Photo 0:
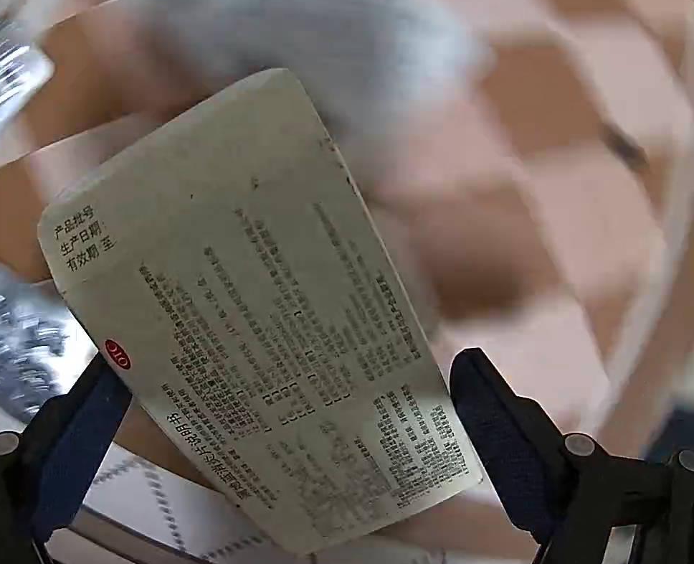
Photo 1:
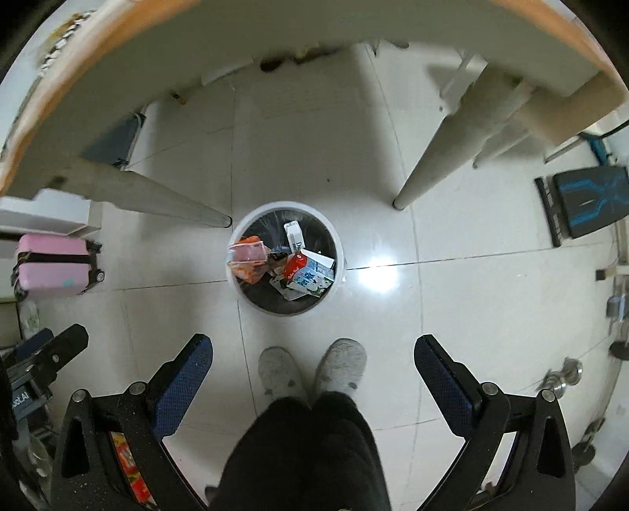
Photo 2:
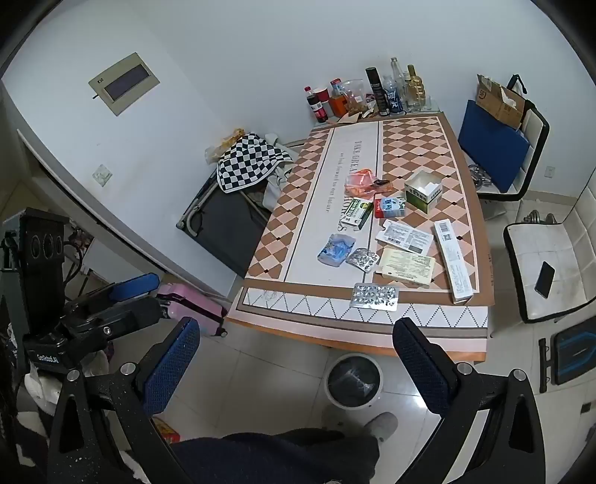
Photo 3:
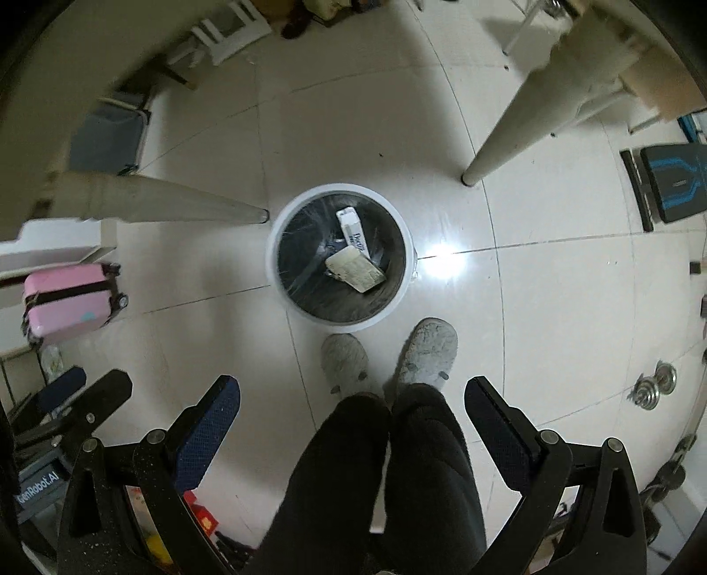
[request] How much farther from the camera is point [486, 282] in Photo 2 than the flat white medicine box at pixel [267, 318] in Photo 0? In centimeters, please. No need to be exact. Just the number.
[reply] 30
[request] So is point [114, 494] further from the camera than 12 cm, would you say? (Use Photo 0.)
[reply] Yes
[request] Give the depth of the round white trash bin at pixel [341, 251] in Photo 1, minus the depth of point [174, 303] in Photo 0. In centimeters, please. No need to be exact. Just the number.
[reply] 38
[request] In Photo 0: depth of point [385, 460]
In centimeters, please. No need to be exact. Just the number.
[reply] 12
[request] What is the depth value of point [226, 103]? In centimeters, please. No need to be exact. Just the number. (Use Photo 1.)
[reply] 77
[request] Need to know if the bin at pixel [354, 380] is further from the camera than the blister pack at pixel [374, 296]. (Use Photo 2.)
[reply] Yes
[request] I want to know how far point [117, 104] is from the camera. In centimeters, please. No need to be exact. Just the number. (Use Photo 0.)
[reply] 13
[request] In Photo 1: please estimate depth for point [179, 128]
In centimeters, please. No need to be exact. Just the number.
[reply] 79
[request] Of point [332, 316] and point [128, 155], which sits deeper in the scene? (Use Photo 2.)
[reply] point [128, 155]
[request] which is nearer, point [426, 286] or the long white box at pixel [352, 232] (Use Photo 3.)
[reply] long white box at pixel [352, 232]
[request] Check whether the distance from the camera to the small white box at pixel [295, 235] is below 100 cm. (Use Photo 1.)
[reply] Yes
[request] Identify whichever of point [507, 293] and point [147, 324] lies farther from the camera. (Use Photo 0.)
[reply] point [507, 293]
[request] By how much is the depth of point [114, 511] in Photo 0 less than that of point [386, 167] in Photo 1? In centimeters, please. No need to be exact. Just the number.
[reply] 53
